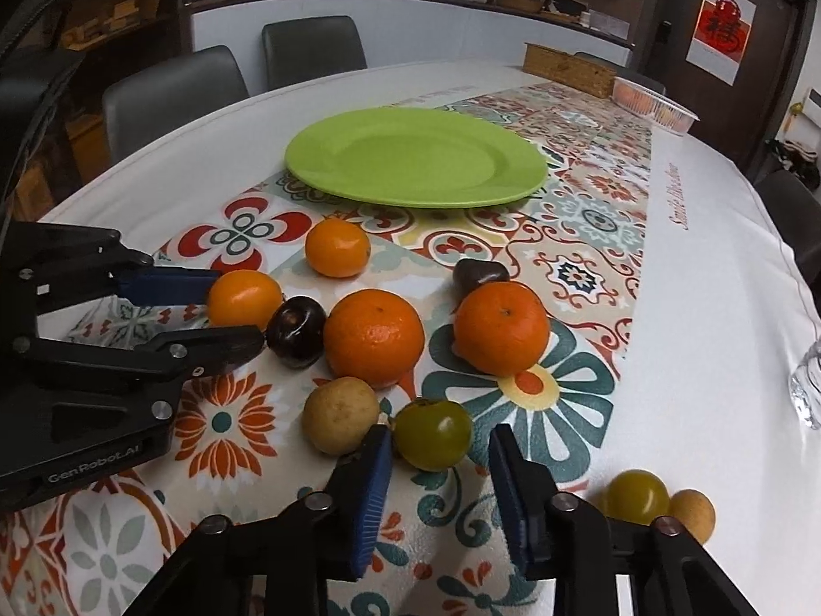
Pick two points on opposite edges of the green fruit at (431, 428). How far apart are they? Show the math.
Real size ~ 2.5 cm
Endpoints: (431, 399), (431, 472)
Apparent size = 472 - 399 = 73 px
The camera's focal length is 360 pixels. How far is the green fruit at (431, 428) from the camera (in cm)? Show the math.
Depth = focal length * real size / apparent size = 360 * 2.5 / 73 = 12.3 cm
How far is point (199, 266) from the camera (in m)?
0.18
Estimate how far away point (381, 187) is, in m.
0.23
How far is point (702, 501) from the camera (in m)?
0.10
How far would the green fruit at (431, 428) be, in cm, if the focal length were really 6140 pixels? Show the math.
Depth = focal length * real size / apparent size = 6140 * 2.5 / 73 = 210.3 cm
